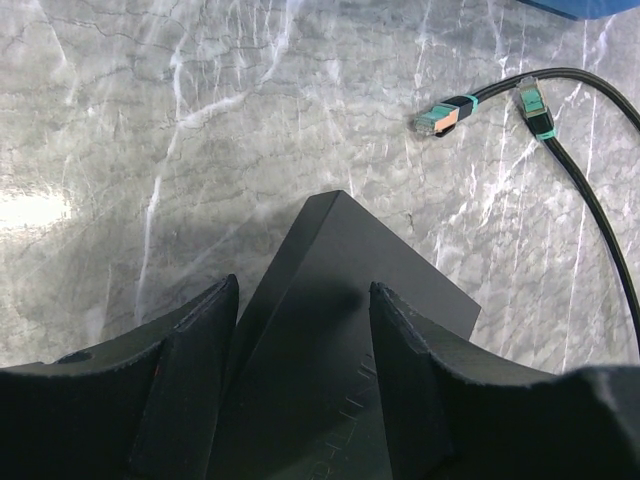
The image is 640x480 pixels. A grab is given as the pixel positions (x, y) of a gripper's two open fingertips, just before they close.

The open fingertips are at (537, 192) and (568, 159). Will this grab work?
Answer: No

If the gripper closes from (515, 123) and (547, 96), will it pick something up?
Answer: Yes

